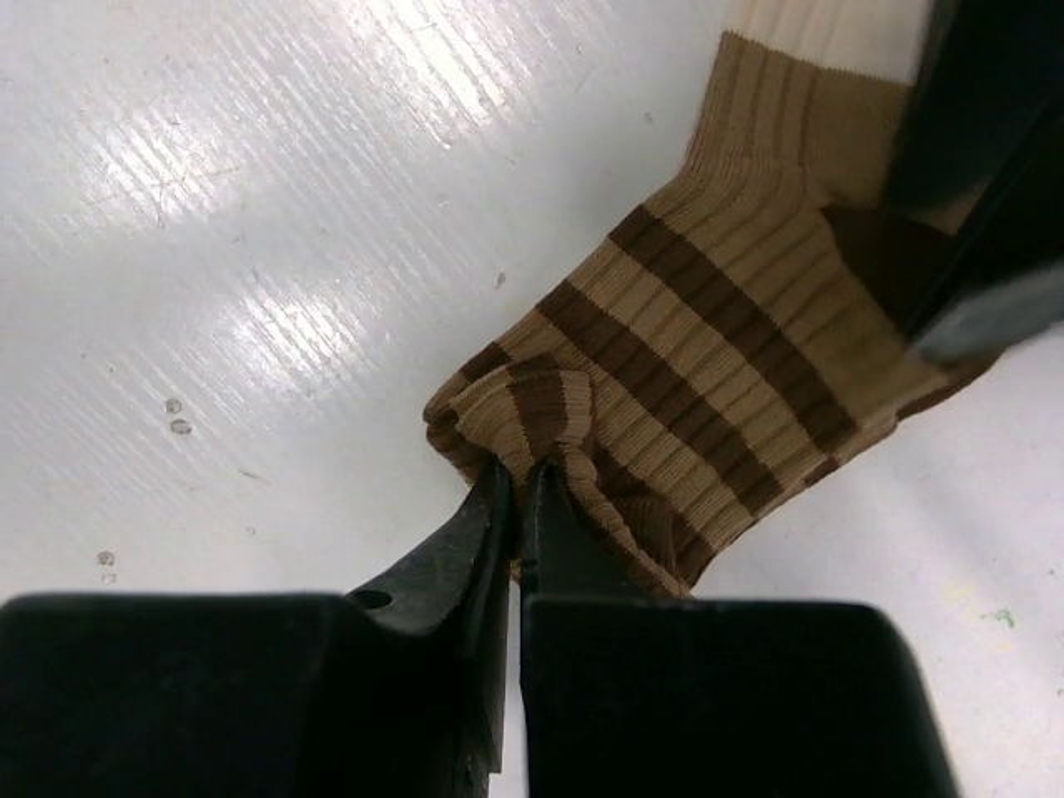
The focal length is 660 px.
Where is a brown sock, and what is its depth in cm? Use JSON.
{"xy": [719, 358], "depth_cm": 15.9}
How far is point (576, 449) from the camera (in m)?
0.14
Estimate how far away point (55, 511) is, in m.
0.16
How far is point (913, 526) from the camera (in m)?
0.18
